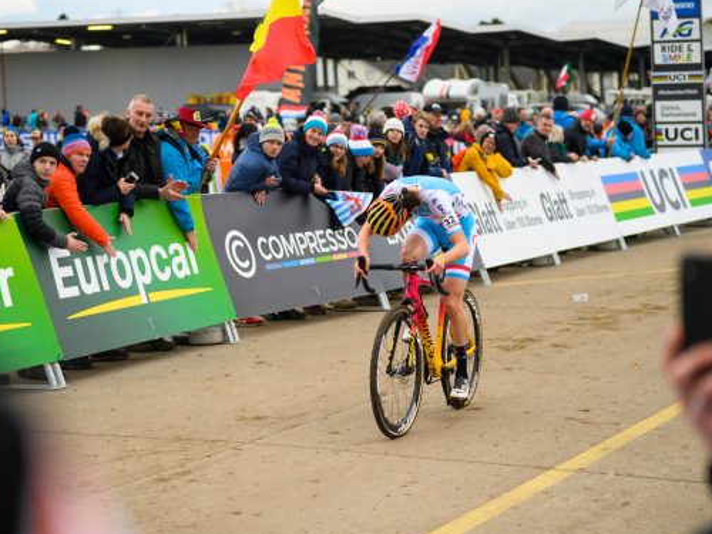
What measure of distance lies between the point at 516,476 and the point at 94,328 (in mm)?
5023

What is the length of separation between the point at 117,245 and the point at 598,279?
7162mm

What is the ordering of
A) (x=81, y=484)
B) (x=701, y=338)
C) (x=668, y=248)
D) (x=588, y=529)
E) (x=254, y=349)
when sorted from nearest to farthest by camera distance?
(x=701, y=338) < (x=588, y=529) < (x=81, y=484) < (x=254, y=349) < (x=668, y=248)

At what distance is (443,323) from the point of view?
9115mm

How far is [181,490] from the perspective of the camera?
7.17 m

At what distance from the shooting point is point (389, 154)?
15792 millimetres

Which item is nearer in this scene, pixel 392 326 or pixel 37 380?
pixel 392 326

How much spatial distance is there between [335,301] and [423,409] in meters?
5.22

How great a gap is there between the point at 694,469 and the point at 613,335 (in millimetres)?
4892

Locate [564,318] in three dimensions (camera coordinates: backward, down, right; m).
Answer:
(-13.18, 0.52, 2.14)

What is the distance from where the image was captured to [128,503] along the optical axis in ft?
22.7

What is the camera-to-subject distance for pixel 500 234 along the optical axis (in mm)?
17559

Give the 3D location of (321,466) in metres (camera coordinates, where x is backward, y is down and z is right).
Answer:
(-7.59, 1.17, -0.20)

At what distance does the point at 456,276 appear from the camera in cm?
898

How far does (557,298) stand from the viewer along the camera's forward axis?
14.8 meters

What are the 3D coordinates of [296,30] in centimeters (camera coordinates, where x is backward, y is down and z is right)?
(-1381, -250, -62)

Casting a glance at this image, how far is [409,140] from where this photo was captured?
632 inches

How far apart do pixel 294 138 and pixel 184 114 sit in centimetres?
156

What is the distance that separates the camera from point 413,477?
7.27m

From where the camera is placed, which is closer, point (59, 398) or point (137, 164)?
point (59, 398)

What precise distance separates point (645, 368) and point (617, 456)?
289 centimetres

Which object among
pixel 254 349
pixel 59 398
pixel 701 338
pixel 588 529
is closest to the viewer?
pixel 701 338

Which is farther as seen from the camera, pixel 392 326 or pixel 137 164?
pixel 137 164
